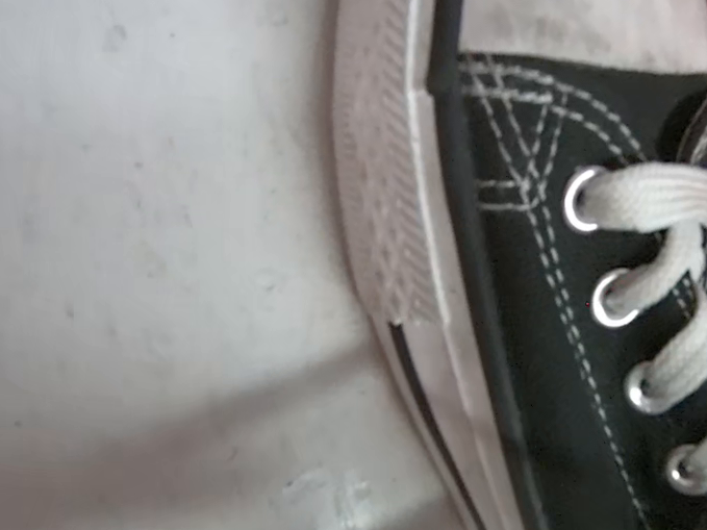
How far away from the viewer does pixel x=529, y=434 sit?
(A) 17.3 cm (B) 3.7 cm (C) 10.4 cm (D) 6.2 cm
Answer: C
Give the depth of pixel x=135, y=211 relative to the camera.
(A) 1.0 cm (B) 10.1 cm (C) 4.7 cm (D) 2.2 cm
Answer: B
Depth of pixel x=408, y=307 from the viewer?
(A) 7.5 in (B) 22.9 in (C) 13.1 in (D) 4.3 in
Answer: D
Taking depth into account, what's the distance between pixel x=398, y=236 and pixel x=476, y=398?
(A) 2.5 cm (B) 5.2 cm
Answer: A
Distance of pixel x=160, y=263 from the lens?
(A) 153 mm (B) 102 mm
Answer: B
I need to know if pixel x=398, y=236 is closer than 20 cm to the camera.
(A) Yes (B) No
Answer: A
